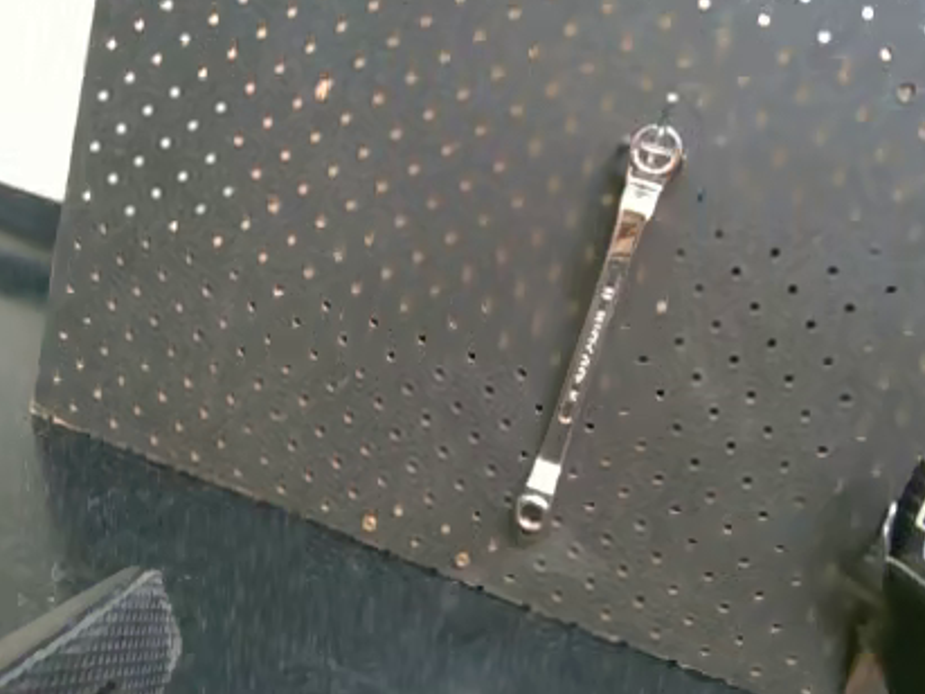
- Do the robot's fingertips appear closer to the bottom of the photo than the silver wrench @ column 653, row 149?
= yes
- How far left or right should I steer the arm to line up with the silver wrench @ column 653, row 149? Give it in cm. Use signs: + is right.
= +4.7
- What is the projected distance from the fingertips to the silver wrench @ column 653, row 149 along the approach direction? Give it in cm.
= 25.1
